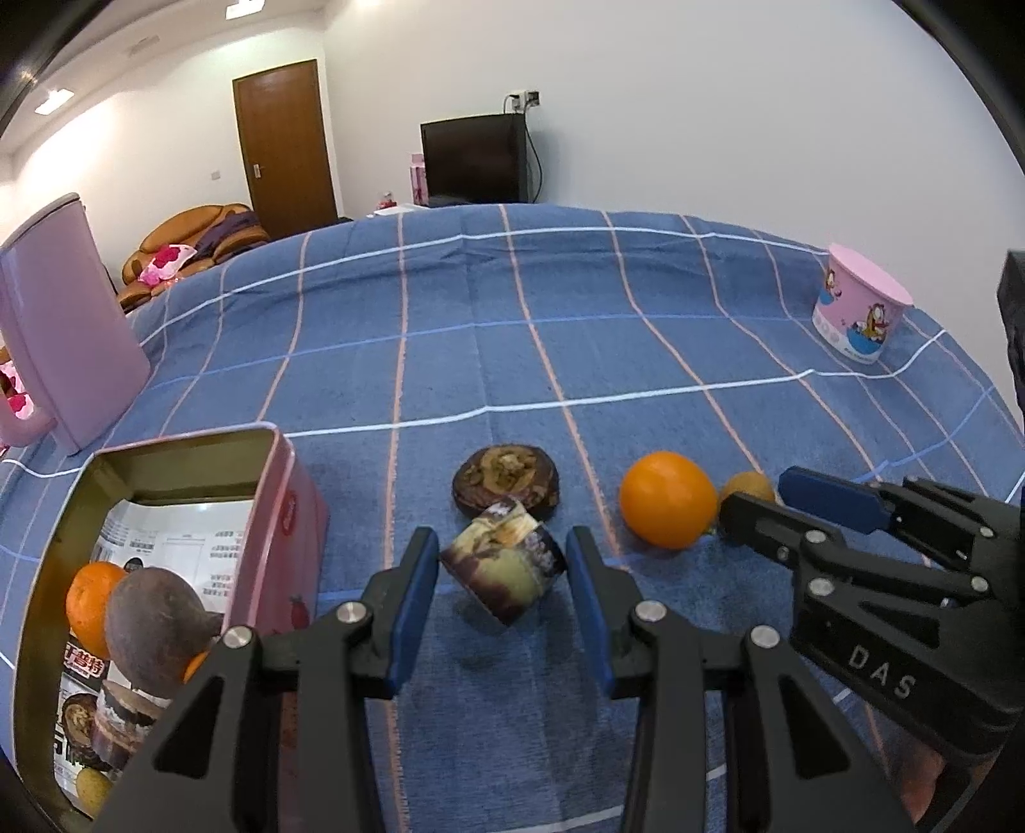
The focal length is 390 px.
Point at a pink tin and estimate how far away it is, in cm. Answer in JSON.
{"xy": [282, 512], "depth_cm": 11.8}
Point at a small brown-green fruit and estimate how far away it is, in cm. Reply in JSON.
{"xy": [747, 487], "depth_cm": 13.7}
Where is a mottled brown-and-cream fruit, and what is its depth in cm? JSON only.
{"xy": [505, 570], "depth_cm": 10.6}
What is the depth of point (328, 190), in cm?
321.2
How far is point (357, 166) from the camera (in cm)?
270.9
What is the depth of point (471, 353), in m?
0.24
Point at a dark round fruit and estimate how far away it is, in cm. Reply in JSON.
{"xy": [507, 480], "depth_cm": 14.6}
